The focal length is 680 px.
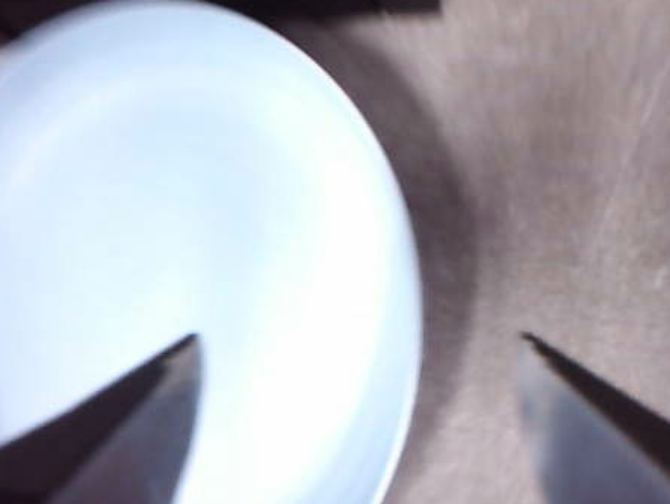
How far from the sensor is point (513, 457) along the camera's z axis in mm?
194

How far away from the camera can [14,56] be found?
0.828 ft

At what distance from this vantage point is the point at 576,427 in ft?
0.342

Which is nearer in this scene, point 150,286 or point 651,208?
point 651,208

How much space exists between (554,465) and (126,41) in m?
0.202

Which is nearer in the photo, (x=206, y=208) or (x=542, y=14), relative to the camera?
(x=542, y=14)

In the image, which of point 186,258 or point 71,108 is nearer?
point 186,258

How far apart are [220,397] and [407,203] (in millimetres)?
91

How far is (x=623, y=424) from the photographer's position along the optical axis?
95mm

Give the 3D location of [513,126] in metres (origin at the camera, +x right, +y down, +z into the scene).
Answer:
(0.053, -0.037, 0.199)

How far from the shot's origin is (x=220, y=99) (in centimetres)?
23.8

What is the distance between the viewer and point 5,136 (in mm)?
271

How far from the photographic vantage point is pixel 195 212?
0.793 feet

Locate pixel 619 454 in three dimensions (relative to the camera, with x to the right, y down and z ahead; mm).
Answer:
(38, 27, 92)

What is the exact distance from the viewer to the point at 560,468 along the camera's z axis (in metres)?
0.111

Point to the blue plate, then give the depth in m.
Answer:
(153, 267), 0.247 m

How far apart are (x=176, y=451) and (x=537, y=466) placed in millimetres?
62

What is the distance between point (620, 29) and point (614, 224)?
0.056 metres
